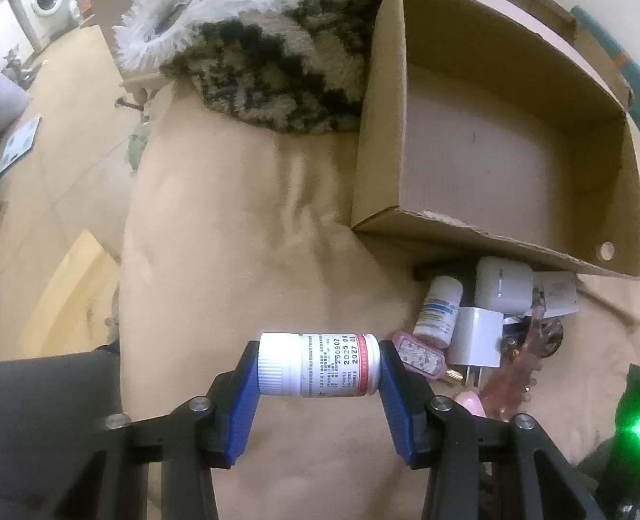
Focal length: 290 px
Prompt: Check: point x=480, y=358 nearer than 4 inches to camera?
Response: No

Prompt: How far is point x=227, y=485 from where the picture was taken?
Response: 5.7 inches

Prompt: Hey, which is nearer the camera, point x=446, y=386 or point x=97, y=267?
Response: Point x=446, y=386

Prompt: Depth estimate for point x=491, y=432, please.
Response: 2.4 inches

